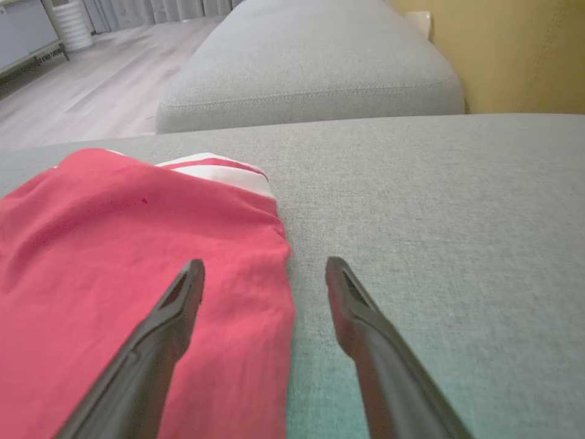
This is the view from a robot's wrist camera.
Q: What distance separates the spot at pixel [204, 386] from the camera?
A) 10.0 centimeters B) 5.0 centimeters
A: A
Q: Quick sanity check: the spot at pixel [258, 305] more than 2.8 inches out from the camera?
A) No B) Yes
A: B
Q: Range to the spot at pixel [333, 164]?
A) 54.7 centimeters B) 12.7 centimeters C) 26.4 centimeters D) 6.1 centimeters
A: C
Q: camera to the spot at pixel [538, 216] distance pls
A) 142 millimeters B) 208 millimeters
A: B
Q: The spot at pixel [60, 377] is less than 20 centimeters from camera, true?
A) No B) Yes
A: B
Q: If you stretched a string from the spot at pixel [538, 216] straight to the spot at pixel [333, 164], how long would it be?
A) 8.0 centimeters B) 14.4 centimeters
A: B
